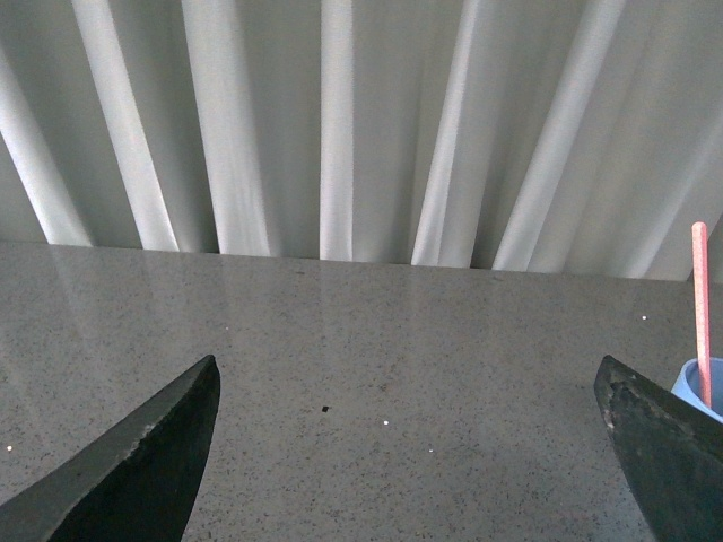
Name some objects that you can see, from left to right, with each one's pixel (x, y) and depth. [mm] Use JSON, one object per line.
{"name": "white curtain", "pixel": [585, 137], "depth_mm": 546}
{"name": "light blue cup", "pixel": [686, 386], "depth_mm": 330}

